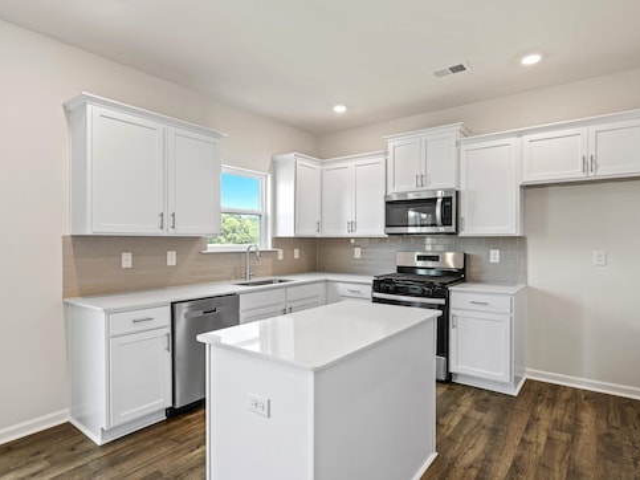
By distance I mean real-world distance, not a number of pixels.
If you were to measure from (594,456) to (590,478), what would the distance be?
0.89ft

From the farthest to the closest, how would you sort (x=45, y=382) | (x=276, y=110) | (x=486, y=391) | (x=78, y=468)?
(x=276, y=110)
(x=486, y=391)
(x=45, y=382)
(x=78, y=468)

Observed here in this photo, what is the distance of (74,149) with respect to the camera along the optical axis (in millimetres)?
2848

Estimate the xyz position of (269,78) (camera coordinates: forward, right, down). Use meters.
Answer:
(3.51, -0.45, -1.42)

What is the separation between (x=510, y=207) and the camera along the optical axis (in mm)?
3632

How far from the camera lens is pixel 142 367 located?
2.73m

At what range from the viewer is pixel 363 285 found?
4275 mm

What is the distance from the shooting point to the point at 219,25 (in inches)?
104

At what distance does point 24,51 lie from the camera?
2.65m

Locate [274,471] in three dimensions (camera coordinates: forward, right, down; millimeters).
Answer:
(1565, -178, 910)

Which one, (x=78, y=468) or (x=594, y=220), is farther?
(x=594, y=220)

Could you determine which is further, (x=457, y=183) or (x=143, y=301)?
(x=457, y=183)

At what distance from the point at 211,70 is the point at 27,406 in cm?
283

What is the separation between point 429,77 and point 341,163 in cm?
154

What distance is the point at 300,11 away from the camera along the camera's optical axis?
2.48 meters

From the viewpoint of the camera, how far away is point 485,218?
12.4 ft

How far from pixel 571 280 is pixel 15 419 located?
4.47 m

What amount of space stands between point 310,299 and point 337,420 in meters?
2.71

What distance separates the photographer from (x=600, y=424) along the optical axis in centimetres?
285

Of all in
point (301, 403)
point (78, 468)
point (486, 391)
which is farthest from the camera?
point (486, 391)

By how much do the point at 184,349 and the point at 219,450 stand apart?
1.35m

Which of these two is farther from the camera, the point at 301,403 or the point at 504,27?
the point at 504,27

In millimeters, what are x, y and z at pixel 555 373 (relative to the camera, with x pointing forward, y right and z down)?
(3700, 2173, 1228)
